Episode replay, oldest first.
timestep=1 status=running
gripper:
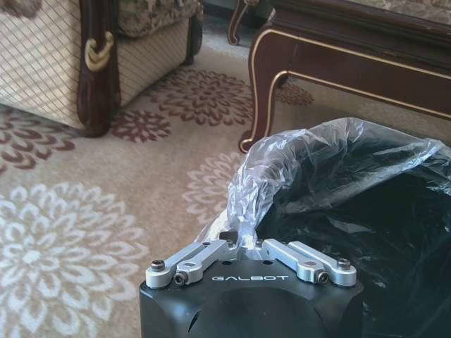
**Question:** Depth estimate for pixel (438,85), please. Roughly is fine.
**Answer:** 0.71 m

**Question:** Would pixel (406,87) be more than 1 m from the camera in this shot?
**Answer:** No

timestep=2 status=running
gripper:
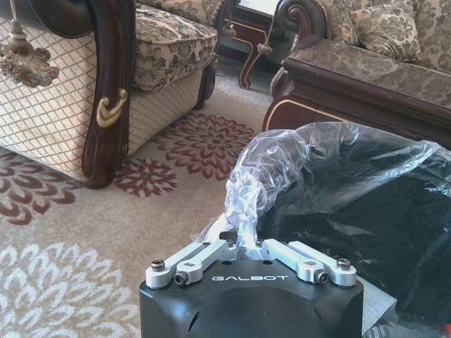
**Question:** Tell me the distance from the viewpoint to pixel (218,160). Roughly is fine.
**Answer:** 1.18 m

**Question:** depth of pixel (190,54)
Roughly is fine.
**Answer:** 0.96 m

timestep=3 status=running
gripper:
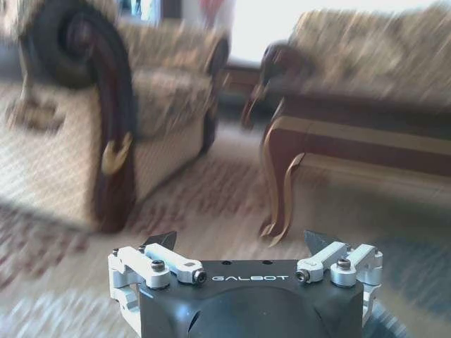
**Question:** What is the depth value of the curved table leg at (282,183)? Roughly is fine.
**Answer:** 0.83 m

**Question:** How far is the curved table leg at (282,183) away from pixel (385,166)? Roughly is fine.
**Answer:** 0.28 m

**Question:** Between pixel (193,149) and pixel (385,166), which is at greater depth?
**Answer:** Pixel (193,149)

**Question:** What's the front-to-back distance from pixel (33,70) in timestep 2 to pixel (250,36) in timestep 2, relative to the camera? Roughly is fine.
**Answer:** 1.34 m

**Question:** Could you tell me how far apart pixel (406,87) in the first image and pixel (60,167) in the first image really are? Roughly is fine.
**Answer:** 0.97 m

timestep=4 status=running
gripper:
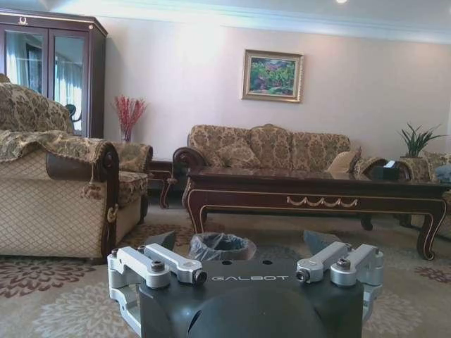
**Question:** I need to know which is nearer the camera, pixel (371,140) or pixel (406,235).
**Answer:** Pixel (406,235)

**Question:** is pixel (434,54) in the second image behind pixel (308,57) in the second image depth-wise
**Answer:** Yes

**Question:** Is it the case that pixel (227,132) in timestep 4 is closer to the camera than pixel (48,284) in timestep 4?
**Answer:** No

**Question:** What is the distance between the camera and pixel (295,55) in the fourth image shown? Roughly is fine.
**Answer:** 3.70 m

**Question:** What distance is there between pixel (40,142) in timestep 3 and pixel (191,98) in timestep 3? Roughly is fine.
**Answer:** 0.54 m

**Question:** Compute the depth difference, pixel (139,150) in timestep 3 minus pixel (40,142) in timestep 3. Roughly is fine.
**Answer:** 0.17 m

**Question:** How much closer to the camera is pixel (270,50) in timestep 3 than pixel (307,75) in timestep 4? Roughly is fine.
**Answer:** 1.98 m

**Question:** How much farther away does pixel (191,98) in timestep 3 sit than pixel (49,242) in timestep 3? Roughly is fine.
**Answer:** 0.26 m

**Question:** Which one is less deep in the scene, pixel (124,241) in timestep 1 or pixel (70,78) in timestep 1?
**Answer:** Pixel (124,241) in timestep 1

